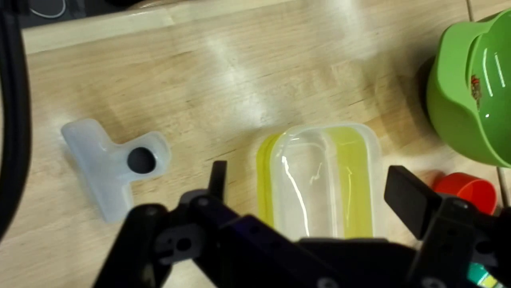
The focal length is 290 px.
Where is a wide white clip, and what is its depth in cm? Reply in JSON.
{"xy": [96, 163], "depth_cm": 23.0}
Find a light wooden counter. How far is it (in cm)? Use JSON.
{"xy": [239, 80], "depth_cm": 29.9}
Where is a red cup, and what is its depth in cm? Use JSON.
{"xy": [467, 191], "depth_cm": 40.1}
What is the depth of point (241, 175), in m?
0.30
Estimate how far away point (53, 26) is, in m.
0.24
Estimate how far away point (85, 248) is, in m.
0.25
